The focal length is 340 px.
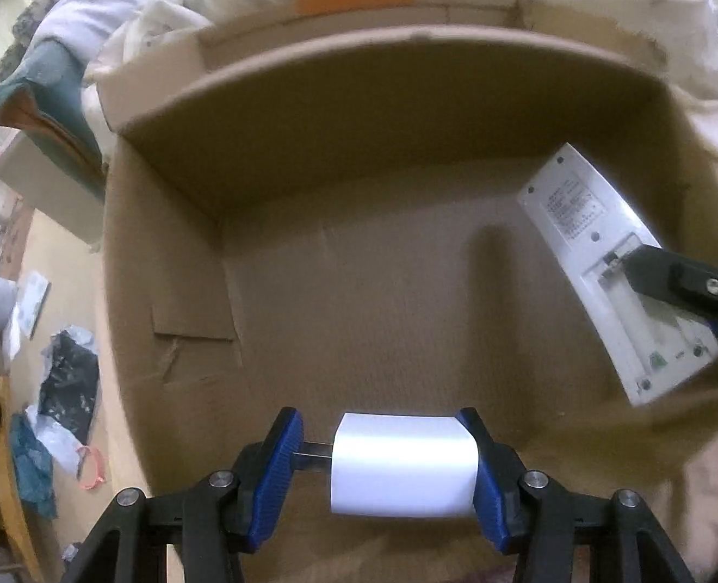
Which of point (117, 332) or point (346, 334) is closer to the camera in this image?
point (117, 332)

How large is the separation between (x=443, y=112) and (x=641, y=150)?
13.7 centimetres

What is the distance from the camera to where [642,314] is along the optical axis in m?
0.09

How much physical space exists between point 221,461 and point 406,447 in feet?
0.30

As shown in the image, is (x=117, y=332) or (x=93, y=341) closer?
(x=117, y=332)

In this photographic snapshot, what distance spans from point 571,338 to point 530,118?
0.445 feet

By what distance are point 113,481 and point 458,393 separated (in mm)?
287

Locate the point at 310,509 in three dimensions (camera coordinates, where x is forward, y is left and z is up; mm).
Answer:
(165, 30, -126)

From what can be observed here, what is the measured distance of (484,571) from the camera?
127mm

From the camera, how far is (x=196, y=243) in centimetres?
16.3

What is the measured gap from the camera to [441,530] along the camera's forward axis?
150 millimetres

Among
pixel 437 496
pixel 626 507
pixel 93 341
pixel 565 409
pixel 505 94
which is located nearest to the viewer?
pixel 626 507

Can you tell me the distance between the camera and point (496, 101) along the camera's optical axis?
0.14 meters

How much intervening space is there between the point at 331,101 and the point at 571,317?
0.598 ft

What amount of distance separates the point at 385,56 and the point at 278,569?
272 mm

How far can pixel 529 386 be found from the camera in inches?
6.84

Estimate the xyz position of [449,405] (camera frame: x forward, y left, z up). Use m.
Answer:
(0.176, -0.051, -0.063)

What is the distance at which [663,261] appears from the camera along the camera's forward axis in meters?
0.08

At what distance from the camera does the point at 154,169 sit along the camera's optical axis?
12.6 cm

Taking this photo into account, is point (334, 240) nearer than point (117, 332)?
No

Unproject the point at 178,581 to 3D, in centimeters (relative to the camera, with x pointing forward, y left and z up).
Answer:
(14.2, 13.4, -19.6)

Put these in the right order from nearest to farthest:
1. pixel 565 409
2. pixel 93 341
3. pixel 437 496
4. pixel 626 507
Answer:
pixel 626 507, pixel 437 496, pixel 565 409, pixel 93 341

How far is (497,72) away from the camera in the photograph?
0.388 feet
